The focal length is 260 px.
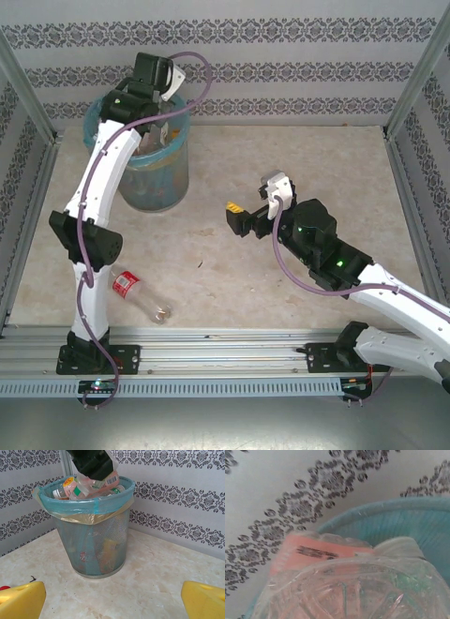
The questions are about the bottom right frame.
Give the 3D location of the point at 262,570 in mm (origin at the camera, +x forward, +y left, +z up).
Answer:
(456, 127, -62)

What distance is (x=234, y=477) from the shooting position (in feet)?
1.033

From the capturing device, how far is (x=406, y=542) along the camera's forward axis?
0.173 metres

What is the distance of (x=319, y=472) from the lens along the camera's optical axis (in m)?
0.336

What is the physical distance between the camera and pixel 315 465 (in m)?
0.328

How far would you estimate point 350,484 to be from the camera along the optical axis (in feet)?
1.185

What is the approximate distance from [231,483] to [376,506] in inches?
8.22

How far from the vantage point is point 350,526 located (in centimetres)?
19.2

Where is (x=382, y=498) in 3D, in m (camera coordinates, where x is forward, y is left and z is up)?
(0.395, -0.068, 0.053)

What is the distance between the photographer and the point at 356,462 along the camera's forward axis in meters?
0.337

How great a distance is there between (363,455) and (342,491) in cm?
5.7

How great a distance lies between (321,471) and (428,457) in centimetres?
14.5

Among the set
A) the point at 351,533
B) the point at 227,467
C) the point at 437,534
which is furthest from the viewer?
the point at 227,467

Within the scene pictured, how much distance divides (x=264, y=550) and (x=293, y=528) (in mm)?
63

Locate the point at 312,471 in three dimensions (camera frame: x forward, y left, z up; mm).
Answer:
(332, 30, 76)

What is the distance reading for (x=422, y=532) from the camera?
0.167m

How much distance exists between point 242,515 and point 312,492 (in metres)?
0.095

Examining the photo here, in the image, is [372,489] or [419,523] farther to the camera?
[372,489]

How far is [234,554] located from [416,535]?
12.50 inches

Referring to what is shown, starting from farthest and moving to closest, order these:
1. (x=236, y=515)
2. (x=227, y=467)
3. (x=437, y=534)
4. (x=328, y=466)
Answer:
(x=236, y=515)
(x=328, y=466)
(x=227, y=467)
(x=437, y=534)

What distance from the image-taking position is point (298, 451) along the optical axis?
0.309m

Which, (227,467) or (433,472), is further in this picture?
(433,472)

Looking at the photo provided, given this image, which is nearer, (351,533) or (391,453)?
(351,533)
